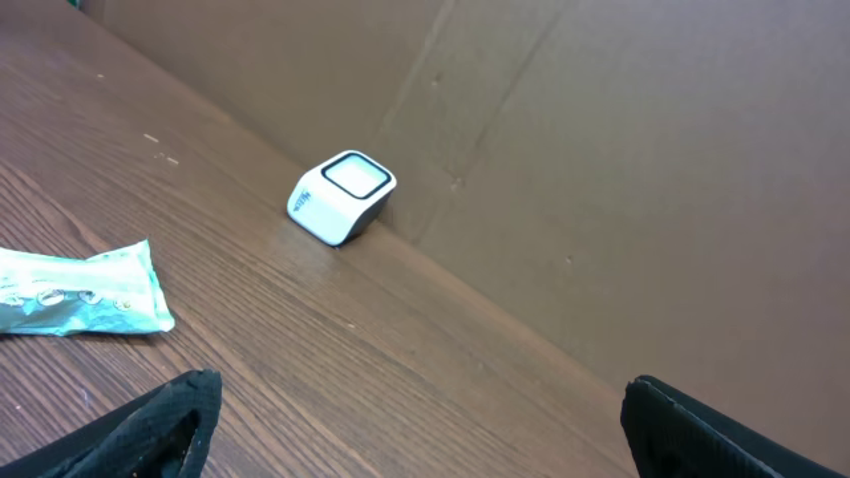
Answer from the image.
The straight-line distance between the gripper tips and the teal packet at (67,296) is 0.271 metres.
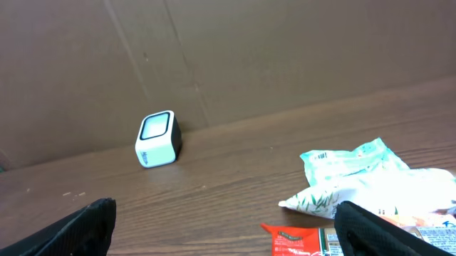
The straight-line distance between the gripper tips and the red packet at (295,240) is 0.167 metres.
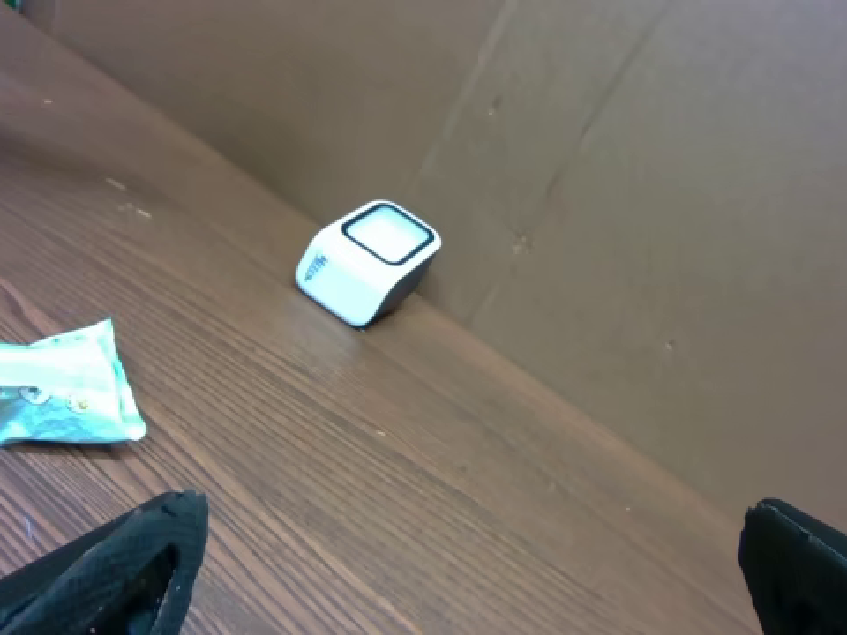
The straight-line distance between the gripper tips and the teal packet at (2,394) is 0.271 metres.
